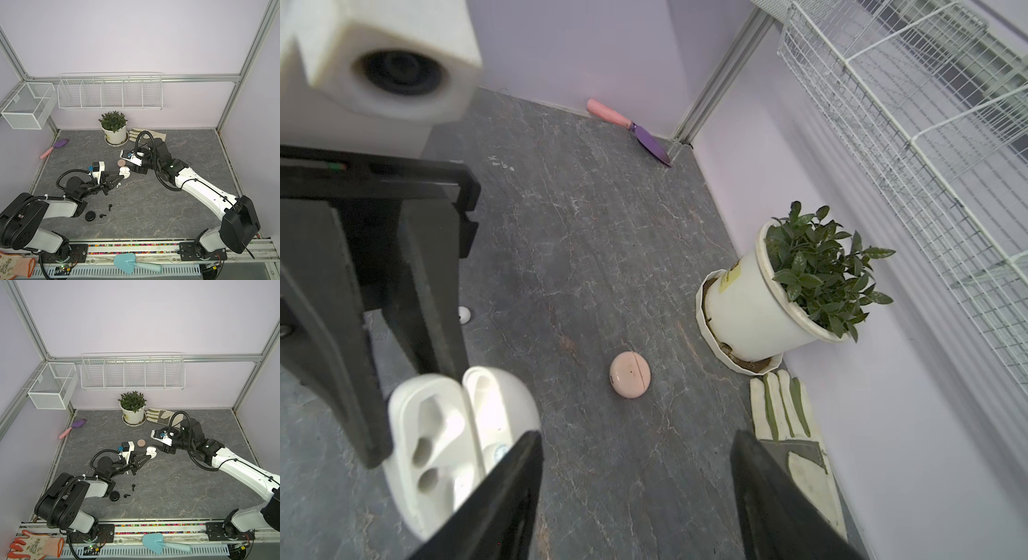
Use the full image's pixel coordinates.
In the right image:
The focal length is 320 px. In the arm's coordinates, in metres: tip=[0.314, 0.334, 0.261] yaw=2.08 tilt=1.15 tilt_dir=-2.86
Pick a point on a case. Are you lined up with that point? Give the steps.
Case: pixel (435, 445)
Going straight down, the gripper lands at: (503, 491)
Gap right in the picture: about -0.053 m
Gap up in the picture: about 0.002 m
Picture right, in the arm's axes = (cos(yaw), sin(yaw)) = (cos(2.08), sin(2.08)) = (-0.487, 0.873)
Picture up, in the arm's axes = (-sin(yaw), cos(yaw)) = (-0.873, -0.487)
Move = gap right * picture right + gap up * picture up = -0.053 * (-0.487, 0.873) + 0.002 * (-0.873, -0.487) = (0.024, -0.047) m
Goal = tip + move = (0.314, 0.334) + (0.024, -0.047) = (0.338, 0.287) m
Distance to move = sqrt(0.024^2 + (-0.047)^2) = 0.053 m
Lined up (within 0.02 m)? 0.053 >= 0.02, so no
